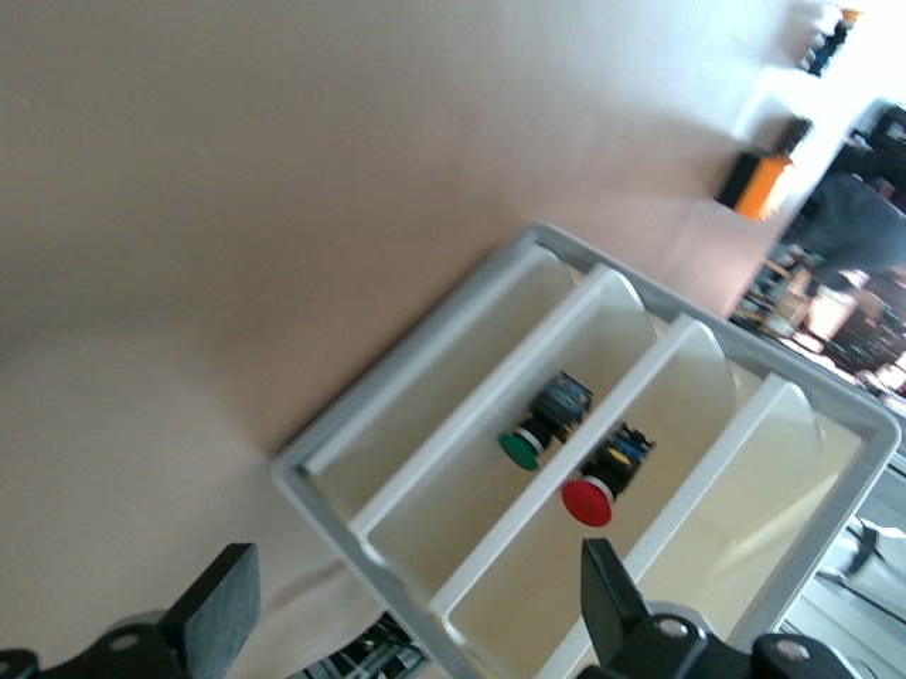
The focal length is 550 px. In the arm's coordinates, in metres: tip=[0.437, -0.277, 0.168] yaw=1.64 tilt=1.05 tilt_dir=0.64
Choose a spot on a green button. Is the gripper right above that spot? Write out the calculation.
Green button: pixel (541, 423)
Going straight down, the gripper lands at: (165, 269)
Gap right in the picture ≈ 0.158 m
Gap up in the picture ≈ -0.194 m
Picture right, in the arm's axes = (cos(yaw), sin(yaw)) = (cos(1.64), sin(1.64)) = (-0.069, 0.998)
Picture up, in the arm's axes = (-sin(yaw), cos(yaw)) = (-0.998, -0.069)
Move = gap right × picture right + gap up × picture up = 0.158 × (-0.069, 0.998) + (-0.194) × (-0.998, -0.069) = (0.183, 0.171) m
Goal = tip + move = (0.437, -0.277) + (0.183, 0.171) = (0.620, -0.106) m
Length of the move = √(0.183² + 0.171²) = 0.250 m
Lined up (within 0.02 m)? 0.250 ≥ 0.02, so no
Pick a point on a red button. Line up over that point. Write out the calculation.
Red button: pixel (602, 478)
Going straight down, the gripper lands at: (165, 269)
Gap right in the picture ≈ 0.150 m
Gap up in the picture ≈ -0.184 m
Picture right, in the arm's axes = (cos(yaw), sin(yaw)) = (cos(1.64), sin(1.64)) = (-0.069, 0.998)
Picture up, in the arm's axes = (-sin(yaw), cos(yaw)) = (-0.998, -0.069)
Move = gap right × picture right + gap up × picture up = 0.150 × (-0.069, 0.998) + (-0.184) × (-0.998, -0.069) = (0.173, 0.162) m
Goal = tip + move = (0.437, -0.277) + (0.173, 0.162) = (0.610, -0.115) m
Length of the move = √(0.173² + 0.162²) = 0.237 m
Lined up before moving (within 0.02 m)? 0.237 ≥ 0.02, so no
